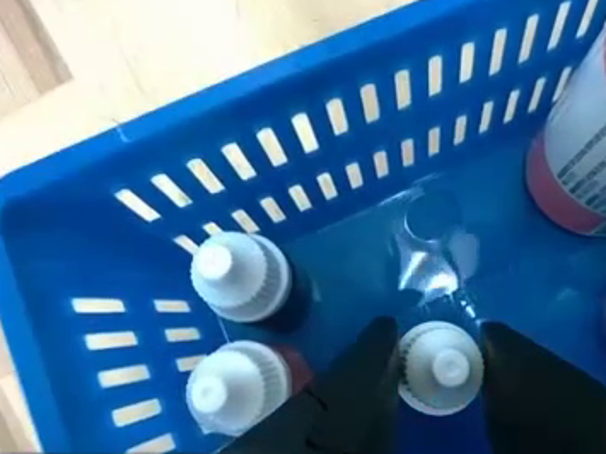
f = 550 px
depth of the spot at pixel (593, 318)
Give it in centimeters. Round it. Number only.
13

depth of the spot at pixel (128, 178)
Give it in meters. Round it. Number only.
0.10

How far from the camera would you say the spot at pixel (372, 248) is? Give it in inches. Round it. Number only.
6

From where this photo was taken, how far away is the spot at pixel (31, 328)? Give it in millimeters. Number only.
92

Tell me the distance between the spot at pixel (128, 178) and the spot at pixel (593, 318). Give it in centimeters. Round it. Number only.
11

